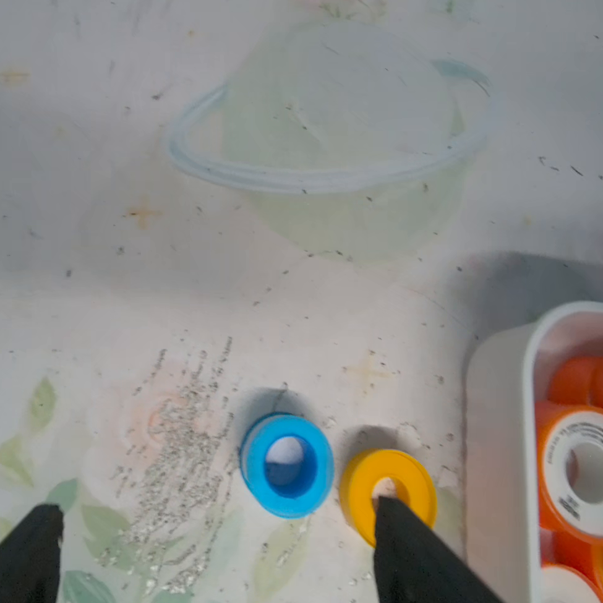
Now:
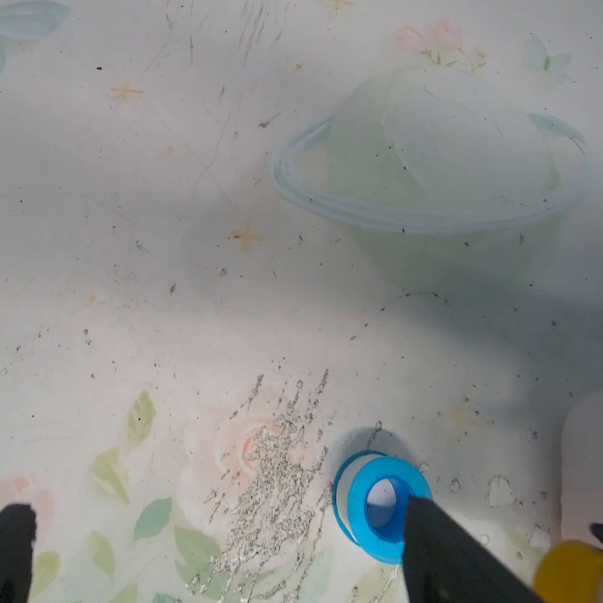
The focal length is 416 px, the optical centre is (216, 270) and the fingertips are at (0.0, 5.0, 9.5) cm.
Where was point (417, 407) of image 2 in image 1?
[322, 365]
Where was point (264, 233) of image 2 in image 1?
[161, 207]
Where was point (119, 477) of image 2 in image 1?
[23, 463]
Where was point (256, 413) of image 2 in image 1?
[160, 387]
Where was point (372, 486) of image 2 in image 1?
[271, 445]
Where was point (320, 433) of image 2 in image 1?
[225, 400]
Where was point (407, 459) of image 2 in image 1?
[312, 416]
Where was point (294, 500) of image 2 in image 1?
[201, 467]
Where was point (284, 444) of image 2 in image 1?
[189, 415]
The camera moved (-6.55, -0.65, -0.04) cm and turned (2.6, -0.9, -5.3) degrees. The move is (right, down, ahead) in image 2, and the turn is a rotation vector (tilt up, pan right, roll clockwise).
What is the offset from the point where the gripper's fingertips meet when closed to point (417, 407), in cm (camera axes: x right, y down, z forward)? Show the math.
In image 1: (322, 365)
Lens distortion: small
With the camera's turn undone = (322, 365) rotated by (-2.6, 0.9, 5.3) degrees = (320, 395)
Disparity in x = 320 − 417 = -97 px
Pixels from centre = 320 − 216 = 104 px
Depth = (focal length × move right − pixels from centre × move ahead) ÷ disparity = (416 × (-6.55) − 104 × (-0.04)) ÷ (-97) = (-2724.8 − (-4.16)) ÷ (-97) = -2720.64 ÷ (-97) = 28.0 cm
Right of the camera ≈ 13.5 cm
Down from the camera ≈ 8.6 cm
Offset = (right, down, depth) − fingertips = (13.5, 8.6, 28.0) − (0.0, 5.0, 9.5) = (13.5, 3.6, 18.5) cm
Is that point where the fingertips would close? no
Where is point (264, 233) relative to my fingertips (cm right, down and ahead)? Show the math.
In image 1: (161, 207)
Lens distortion: small
With the camera's turn undone = (161, 207) rotated by (-2.6, 0.9, 5.3) degrees = (173, 222)
Disparity in x = 173 − 264 = -91 px
Pixels from centre = 173 − 216 = -43 px
Depth = (focal length × move right − pixels from centre × move ahead) ÷ disparity = (416 × (-6.55) − (-43) × (-0.04)) ÷ (-91) = (-2724.8 − 1.72) ÷ (-91) = -2726.52 ÷ (-91) = 30.0 cm
Right of the camera ≈ 3.5 cm
Down from the camera ≈ -2.5 cm
Offset = (right, down, depth) − fingertips = (3.5, -2.5, 30.0) − (0.0, 5.0, 9.5) = (3.5, -7.5, 20.5) cm
Is that point where the fingertips would close? no
